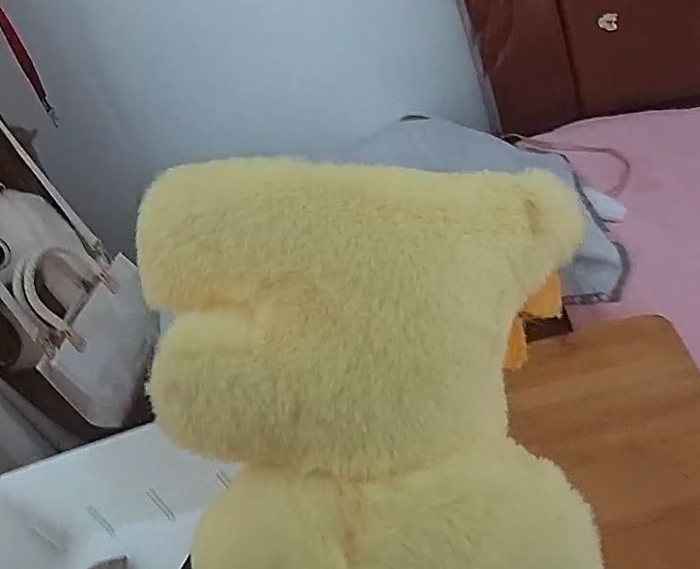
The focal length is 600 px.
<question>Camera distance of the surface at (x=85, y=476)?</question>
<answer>The depth is 380mm.</answer>
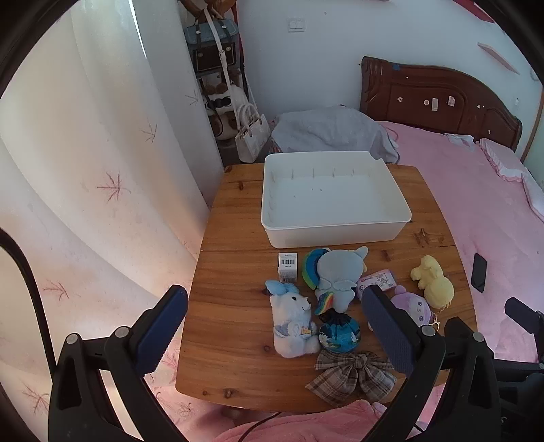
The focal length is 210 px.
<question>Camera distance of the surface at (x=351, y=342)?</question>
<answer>The depth is 214mm.</answer>
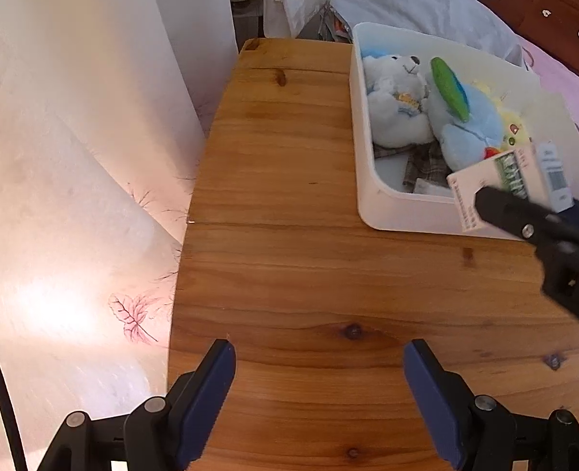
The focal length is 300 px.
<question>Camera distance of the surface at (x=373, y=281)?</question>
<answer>The depth is 258mm.</answer>
